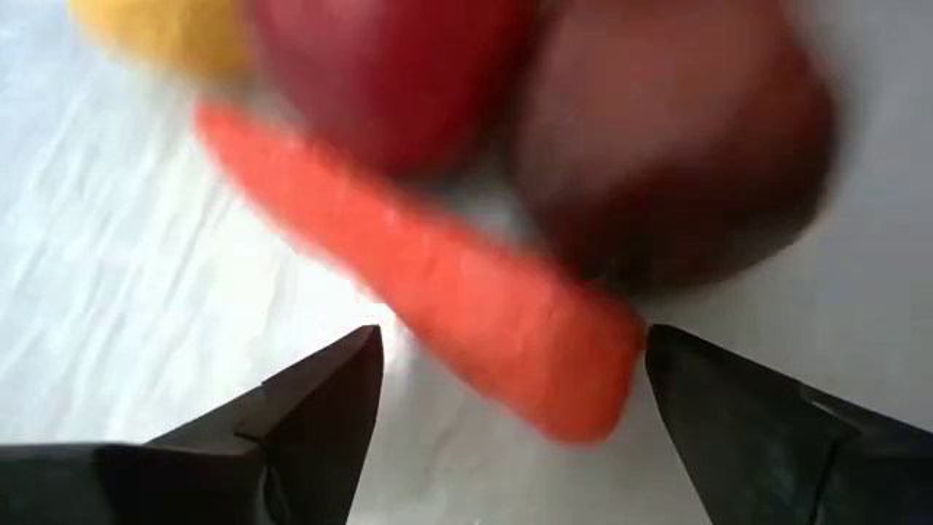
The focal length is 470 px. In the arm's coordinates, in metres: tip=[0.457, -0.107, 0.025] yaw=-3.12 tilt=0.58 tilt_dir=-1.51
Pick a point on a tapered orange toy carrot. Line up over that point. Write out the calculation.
Tapered orange toy carrot: at (424, 277)
Spot straight below the gripper: (514, 349)
Gap right in the image ≈ -0.021 m
Gap up in the image ≈ 0.015 m
Image right, in the arm's axes = (cos(yaw), sin(yaw)) = (cos(-3.12), sin(-3.12)) = (-1.000, -0.022)
Image up, in the arm's axes = (-sin(yaw), cos(yaw)) = (0.022, -1.000)
Move = gap right × image right + gap up × image up = -0.021 × (-1.000, -0.022) + 0.015 × (0.022, -1.000) = (0.021, -0.015) m
Target = tip + move = (0.457, -0.107) + (0.021, -0.015) = (0.478, -0.122) m
Length of the move = √(0.021² + (-0.015)²) = 0.026 m
Lined up before moving (within 0.02 m)? 0.026 ≥ 0.02, so no
